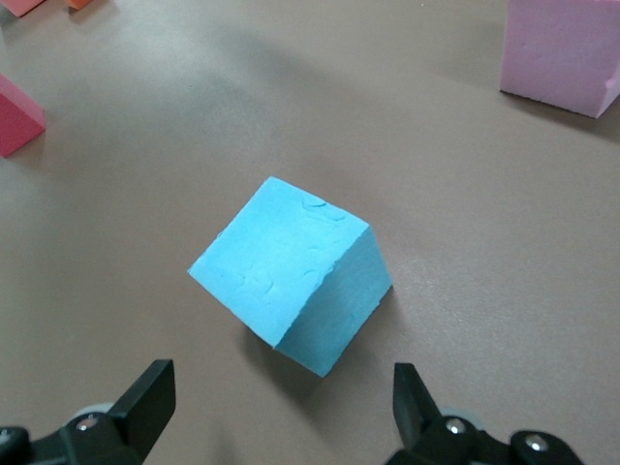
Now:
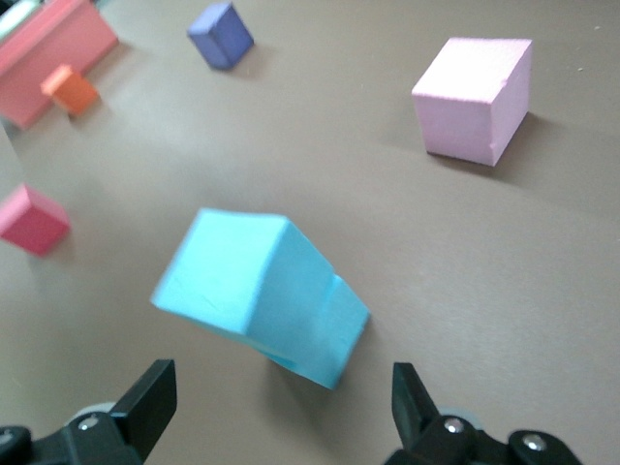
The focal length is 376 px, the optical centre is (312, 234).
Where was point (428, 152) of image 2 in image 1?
[503, 91]
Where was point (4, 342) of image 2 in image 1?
out of view
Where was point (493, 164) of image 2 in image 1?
[597, 114]
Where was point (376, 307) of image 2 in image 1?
[402, 280]
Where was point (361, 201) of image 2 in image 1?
[402, 141]
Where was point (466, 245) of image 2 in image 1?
[543, 217]
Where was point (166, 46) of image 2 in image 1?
out of view
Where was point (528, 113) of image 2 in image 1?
out of view
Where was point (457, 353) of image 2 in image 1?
[513, 363]
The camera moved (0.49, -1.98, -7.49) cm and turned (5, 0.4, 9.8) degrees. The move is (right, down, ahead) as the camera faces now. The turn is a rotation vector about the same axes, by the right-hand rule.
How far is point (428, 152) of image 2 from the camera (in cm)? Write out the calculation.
In image 1: (503, 91)
Lens distortion: small
Corrected for the turn = (503, 91) rotated by (-5, -0.4, -9.8) degrees = (470, 99)
Disparity in y = 99 - 152 = -53 px
Pixels from centre = 99 - 234 = -135 px
Depth = (focal length * move down - pixels from centre * move ahead) / disparity = (376 * (-1.98) - (-135) * (-7.49)) / (-53) = (-744.48 - 1011.15) / (-53) = -1755.63 / (-53) = 33.1 cm
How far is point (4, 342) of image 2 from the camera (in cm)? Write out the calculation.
In image 1: out of view, so can't triangulate
Depth ~ 44.3 cm
